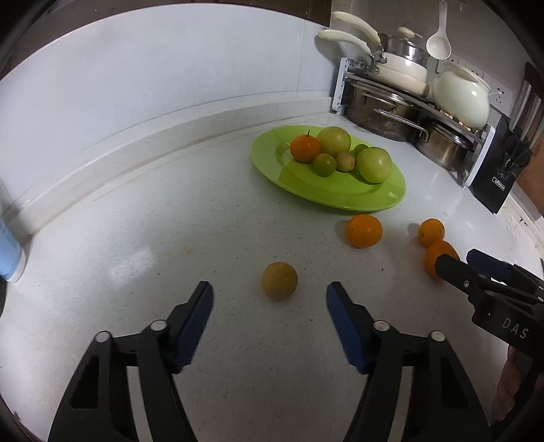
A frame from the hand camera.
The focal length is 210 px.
**I'd like to know the width of the small dull yellow-brown round fruit. Tell me briefly.**
Best guess: 26 millimetres.

**Now find how far the speckled white countertop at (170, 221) is from the small dull yellow-brown round fruit at (279, 281). Tell me briefly.**
128 millimetres or so.

**Estimate depth: the small dull yellow-brown round fruit. Tell me briefly.**
137 millimetres.

